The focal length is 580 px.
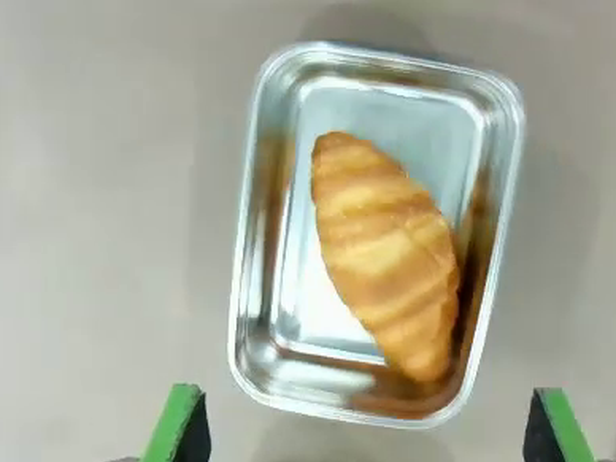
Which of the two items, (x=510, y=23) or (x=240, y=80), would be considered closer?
(x=510, y=23)

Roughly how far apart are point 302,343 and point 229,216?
87 millimetres

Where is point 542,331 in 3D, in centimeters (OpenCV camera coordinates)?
(13.9, 6.1, 32.0)

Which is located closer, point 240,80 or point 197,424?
point 197,424

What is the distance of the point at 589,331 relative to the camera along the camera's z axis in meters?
0.316

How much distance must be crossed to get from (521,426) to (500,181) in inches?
6.73

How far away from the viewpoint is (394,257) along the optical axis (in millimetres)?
278

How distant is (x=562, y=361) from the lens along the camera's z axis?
32.2 centimetres

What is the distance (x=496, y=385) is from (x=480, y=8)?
22.3 cm

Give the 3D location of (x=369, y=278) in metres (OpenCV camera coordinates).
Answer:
(0.030, 0.023, 0.280)

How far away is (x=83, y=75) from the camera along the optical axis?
32.9cm

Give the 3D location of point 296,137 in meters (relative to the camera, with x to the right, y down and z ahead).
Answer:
(-0.007, -0.051, 0.313)

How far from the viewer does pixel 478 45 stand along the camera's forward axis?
0.292 meters

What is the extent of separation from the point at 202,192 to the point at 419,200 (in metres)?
0.128

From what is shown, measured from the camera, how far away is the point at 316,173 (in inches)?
11.45

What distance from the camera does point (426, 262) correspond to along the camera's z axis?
11.03 inches

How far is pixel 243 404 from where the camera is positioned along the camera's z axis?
0.360m

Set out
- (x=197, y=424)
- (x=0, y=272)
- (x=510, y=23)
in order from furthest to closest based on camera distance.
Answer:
(x=0, y=272), (x=510, y=23), (x=197, y=424)

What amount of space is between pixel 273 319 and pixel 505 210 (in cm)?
15.1

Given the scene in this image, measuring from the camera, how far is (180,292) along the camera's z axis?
0.349 meters

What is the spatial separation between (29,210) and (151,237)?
0.305 feet

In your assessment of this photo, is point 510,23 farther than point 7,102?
No

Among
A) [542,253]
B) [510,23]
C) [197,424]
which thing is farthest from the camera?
[542,253]
